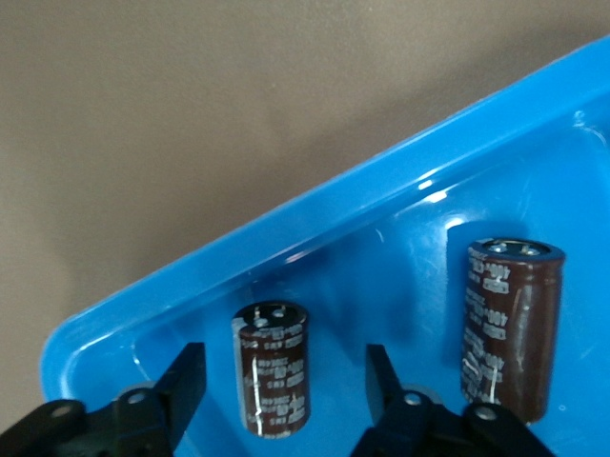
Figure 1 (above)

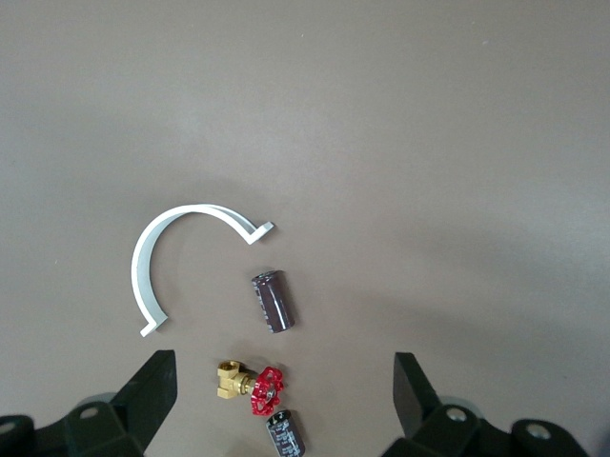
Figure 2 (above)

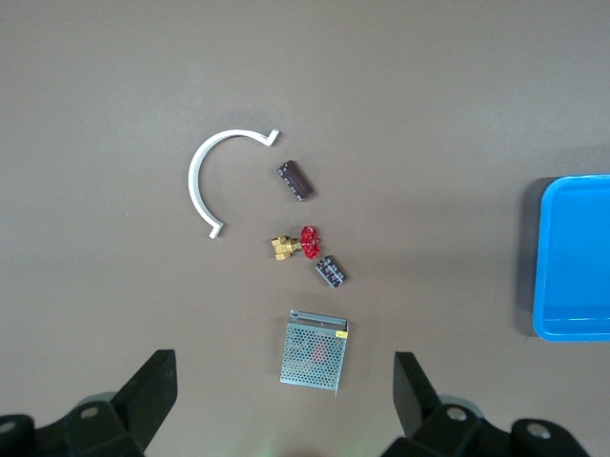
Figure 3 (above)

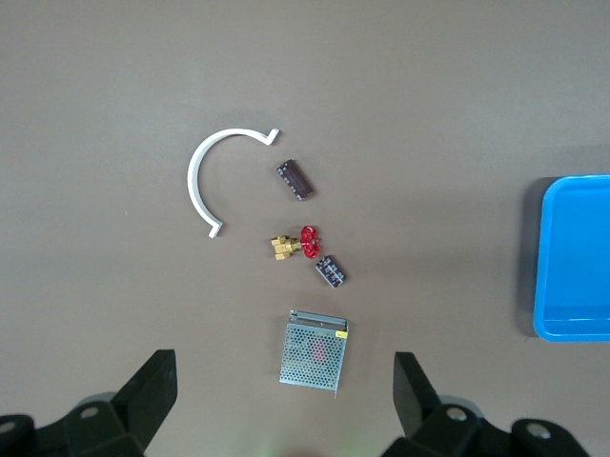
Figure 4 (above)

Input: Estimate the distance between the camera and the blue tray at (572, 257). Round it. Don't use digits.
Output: twenty-three inches
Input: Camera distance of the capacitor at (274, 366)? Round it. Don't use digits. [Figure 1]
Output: five inches
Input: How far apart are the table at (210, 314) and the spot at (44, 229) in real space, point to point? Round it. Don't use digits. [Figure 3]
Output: thirteen inches
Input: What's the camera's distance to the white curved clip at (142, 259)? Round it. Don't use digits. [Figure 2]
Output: seventeen inches
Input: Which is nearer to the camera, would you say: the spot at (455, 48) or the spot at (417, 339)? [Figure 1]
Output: the spot at (455, 48)
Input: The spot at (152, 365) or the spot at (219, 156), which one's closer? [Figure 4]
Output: the spot at (152, 365)
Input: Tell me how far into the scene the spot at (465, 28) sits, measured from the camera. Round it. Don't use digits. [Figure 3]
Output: twenty-one inches
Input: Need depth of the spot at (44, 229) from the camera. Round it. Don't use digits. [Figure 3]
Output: twenty-five inches
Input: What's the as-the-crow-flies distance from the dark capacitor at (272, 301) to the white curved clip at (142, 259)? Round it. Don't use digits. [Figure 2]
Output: six inches
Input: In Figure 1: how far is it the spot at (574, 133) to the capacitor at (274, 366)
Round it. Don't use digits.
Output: five inches
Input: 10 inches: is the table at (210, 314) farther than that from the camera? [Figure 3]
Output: yep
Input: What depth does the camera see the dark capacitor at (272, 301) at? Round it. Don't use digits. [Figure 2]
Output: fifteen inches
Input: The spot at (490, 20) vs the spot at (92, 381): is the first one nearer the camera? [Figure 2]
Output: yep
